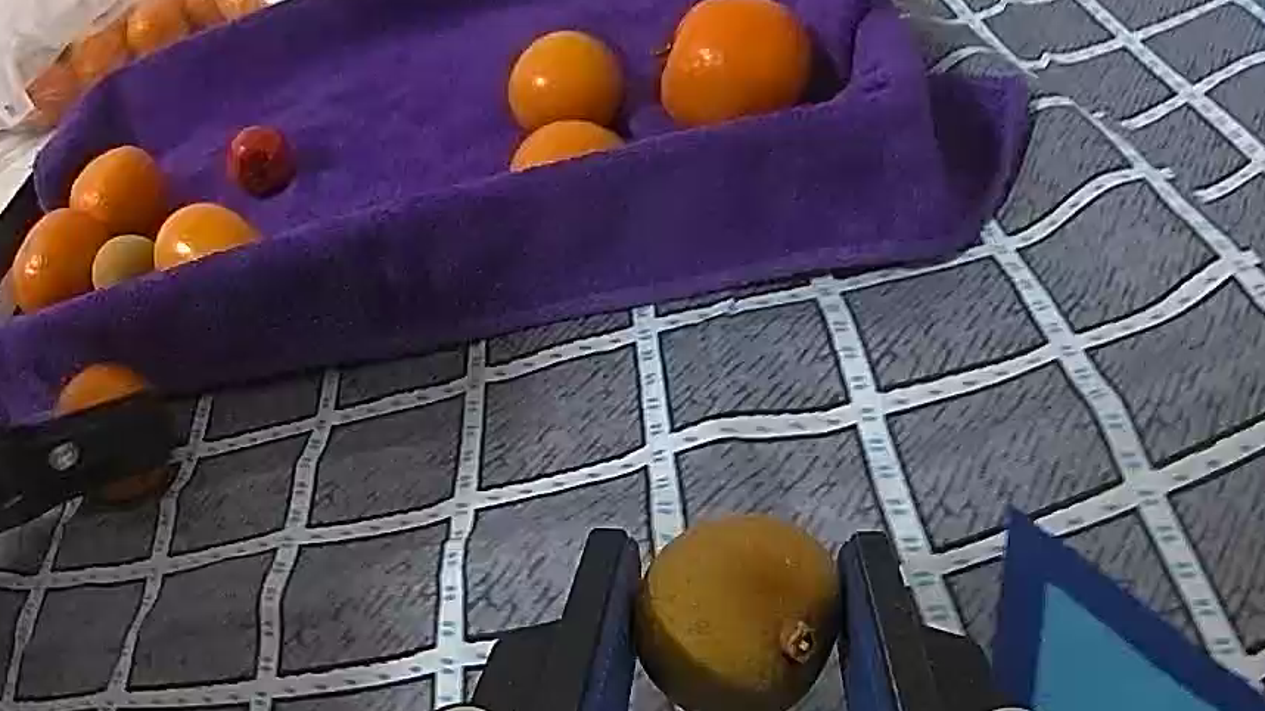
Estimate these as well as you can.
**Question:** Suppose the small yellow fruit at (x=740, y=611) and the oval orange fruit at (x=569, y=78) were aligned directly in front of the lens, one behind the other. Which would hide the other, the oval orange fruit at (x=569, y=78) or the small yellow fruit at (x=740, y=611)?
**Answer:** the small yellow fruit

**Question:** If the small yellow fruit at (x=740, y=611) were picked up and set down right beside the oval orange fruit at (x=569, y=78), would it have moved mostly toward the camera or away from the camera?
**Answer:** away from the camera

